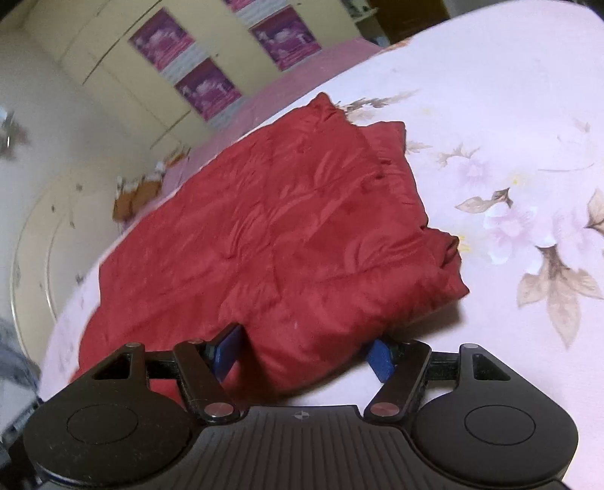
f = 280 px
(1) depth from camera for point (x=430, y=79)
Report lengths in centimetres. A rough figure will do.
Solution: 25 cm or so.
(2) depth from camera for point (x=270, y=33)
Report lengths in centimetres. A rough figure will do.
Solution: 159 cm or so.
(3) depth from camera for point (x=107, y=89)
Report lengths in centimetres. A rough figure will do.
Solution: 157 cm or so.
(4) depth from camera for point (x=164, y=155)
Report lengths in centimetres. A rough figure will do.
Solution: 217 cm or so.
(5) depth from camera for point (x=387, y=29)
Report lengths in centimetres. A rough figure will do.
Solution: 189 cm or so.
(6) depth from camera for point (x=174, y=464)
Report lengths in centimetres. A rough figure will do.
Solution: 4 cm or so.
